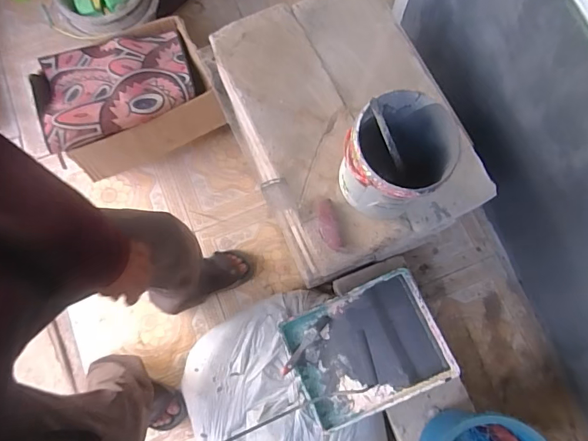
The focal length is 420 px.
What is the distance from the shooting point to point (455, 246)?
1271 millimetres

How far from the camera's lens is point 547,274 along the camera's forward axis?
1.174 meters

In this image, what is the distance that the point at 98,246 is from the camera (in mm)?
540

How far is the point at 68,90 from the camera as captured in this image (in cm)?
114.2

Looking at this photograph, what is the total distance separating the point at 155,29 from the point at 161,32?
0.83 inches

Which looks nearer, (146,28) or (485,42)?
(485,42)

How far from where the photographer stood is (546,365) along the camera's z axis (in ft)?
3.883

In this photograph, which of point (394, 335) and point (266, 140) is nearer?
point (266, 140)

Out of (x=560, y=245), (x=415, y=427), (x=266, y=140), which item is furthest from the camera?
(x=560, y=245)

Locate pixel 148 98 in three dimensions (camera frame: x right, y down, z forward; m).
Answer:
(-0.382, -0.320, 1.097)

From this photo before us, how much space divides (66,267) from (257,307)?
25.78 inches

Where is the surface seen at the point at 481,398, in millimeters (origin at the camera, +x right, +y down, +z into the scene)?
(516, 492, 1153)

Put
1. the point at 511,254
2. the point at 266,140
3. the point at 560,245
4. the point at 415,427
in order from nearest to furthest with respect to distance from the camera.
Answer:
1. the point at 266,140
2. the point at 415,427
3. the point at 560,245
4. the point at 511,254

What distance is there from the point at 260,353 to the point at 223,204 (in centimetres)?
46.6

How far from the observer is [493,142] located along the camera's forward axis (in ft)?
3.830

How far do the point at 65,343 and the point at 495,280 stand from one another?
4.107ft

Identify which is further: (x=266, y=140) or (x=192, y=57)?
(x=192, y=57)

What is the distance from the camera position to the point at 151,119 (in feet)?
3.642

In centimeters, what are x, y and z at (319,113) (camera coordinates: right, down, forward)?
(5.5, -23.0, 89.9)

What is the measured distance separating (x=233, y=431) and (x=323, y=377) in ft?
0.830

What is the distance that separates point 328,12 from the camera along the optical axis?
0.974m

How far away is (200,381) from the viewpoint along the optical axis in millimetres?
1059

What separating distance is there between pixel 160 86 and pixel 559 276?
3.943 feet
